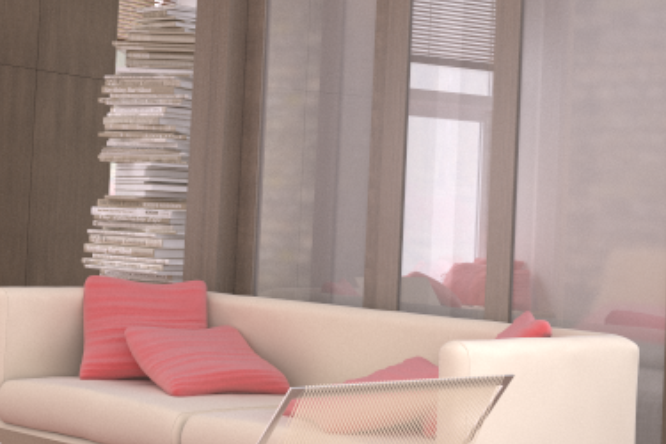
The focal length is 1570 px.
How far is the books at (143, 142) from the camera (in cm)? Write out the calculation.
Opposite edges: (107, 140), (188, 142)
Actual size ≈ 40.1 cm
Size in pixels = √((188 − 107)² + (142 − 140)²) = 81 px
Distance from the camera = focal length × actual size / size in pixels = 1570 × 40.1 / 81 = 777.2 cm
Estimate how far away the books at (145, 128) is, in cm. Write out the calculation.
Opposite edges: (103, 125), (189, 128)
Actual size ≈ 43.1 cm
Size in pixels = √((189 − 103)² + (128 − 125)²) = 86 px
Distance from the camera = focal length × actual size / size in pixels = 1570 × 43.1 / 86 = 786.8 cm
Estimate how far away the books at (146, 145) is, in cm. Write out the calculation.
Opposite edges: (107, 142), (188, 146)
Actual size ≈ 40.2 cm
Size in pixels = √((188 − 107)² + (146 − 142)²) = 81 px
Distance from the camera = focal length × actual size / size in pixels = 1570 × 40.2 / 81 = 779.2 cm
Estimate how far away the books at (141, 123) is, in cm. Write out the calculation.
Opposite edges: (103, 123), (189, 122)
Actual size ≈ 42.9 cm
Size in pixels = √((189 − 103)² + (123 − 122)²) = 86 px
Distance from the camera = focal length × actual size / size in pixels = 1570 × 42.9 / 86 = 783.2 cm
